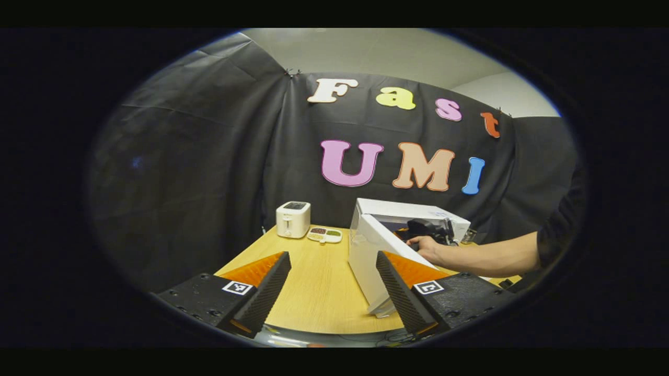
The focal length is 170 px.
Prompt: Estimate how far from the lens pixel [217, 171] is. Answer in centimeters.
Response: 59.0 centimeters.

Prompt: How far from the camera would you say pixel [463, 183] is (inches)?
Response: Roughly 30.0 inches.

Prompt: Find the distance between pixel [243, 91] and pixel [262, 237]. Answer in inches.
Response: 31.0 inches or so.

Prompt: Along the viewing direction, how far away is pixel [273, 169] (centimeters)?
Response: Roughly 84.7 centimeters.

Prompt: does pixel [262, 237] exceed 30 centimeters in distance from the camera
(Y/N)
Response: Y

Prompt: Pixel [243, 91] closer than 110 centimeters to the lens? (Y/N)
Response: Y

